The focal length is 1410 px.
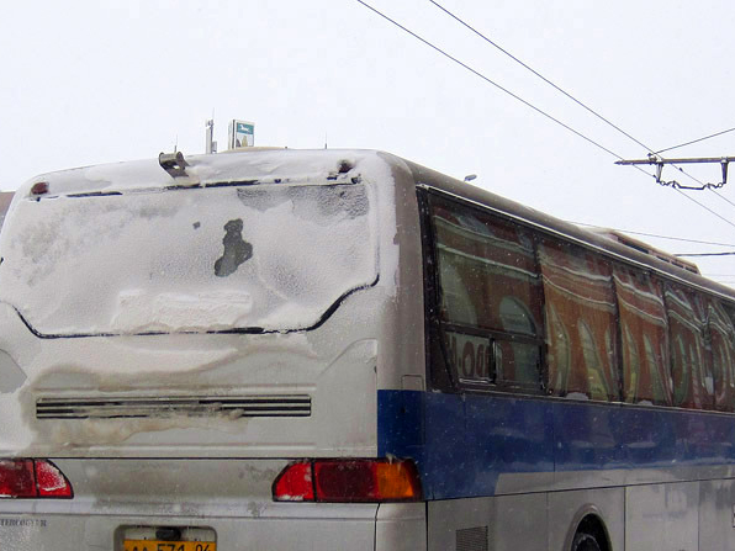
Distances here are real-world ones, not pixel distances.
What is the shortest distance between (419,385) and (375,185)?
0.92 meters

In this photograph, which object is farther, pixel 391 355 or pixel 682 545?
pixel 682 545

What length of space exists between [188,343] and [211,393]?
263mm

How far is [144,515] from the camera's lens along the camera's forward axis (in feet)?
20.6

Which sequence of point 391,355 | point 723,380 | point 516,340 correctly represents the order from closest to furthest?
point 391,355 → point 516,340 → point 723,380

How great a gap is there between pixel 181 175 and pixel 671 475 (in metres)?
4.74

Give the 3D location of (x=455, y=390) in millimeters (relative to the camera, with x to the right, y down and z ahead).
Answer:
(402, 523, 6423)

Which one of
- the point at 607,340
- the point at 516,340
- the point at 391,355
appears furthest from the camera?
the point at 607,340

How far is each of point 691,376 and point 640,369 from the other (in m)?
1.44

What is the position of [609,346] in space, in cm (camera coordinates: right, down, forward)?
(150, 44, 877)

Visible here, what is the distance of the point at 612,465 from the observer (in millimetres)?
8548

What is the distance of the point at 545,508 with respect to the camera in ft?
24.3

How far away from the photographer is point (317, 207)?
6.37 metres

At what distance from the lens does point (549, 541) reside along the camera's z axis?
292 inches

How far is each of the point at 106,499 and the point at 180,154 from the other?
1651mm

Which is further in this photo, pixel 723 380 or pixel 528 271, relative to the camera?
pixel 723 380

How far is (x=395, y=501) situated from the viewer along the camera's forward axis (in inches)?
233

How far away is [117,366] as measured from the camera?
6419 millimetres

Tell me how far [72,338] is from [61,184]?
890mm

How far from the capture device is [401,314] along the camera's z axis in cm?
605

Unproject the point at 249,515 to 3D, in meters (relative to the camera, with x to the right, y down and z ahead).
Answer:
(-0.51, 1.04, 6.07)

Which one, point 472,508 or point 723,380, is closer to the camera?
point 472,508

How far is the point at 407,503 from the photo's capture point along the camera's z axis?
234 inches
